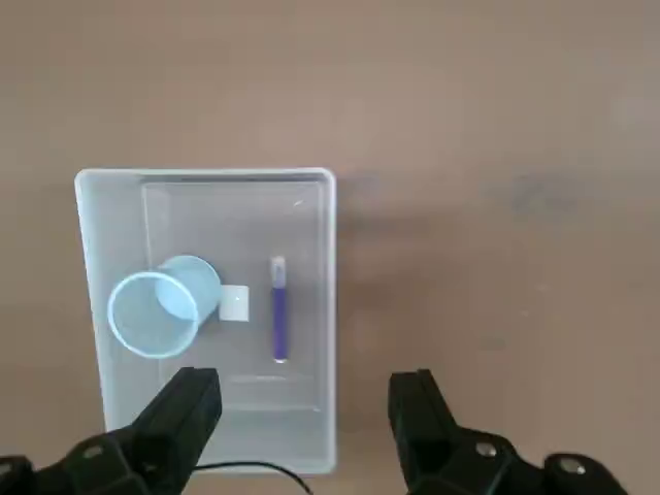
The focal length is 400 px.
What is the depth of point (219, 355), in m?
0.506
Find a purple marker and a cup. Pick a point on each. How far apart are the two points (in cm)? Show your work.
Purple marker: at (278, 267), depth ~ 48.3 cm
Cup: at (159, 306), depth ~ 49.2 cm
Difference across the image ~ 15.8 cm
Depth difference = 49.2 - 48.3 = 0.9 cm
Straight-line distance = sqrt(difference across the image**2 + depth difference**2) = sqrt(15.8**2 + 0.9**2) = 15.8 cm
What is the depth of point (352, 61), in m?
0.439
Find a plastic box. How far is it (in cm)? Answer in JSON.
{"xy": [234, 219], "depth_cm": 47.1}
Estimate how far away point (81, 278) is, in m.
0.486
